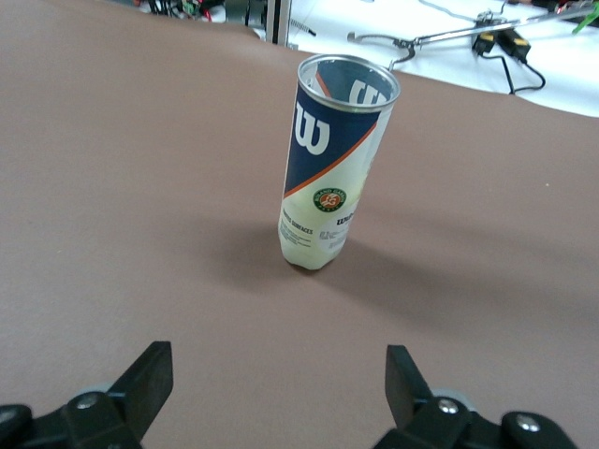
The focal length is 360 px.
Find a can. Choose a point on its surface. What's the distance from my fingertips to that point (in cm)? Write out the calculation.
Where the fingertips would meet: at (279, 365), depth ~ 16.4 cm
Can: at (343, 144), depth ~ 26.5 cm
Forward = object depth - fingertip depth = 26.5 - 16.4 = 10.1 cm
Right of the fingertips ~ 4.1 cm
Down from the fingertips ~ -12.4 cm
Distance = sqrt(forward**2 + right**2 + down**2) = sqrt(10.1**2 + 4.1**2 + (-12.4)**2) = 16.5 cm
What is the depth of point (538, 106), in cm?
71.7
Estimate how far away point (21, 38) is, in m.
0.616
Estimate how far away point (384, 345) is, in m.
0.354
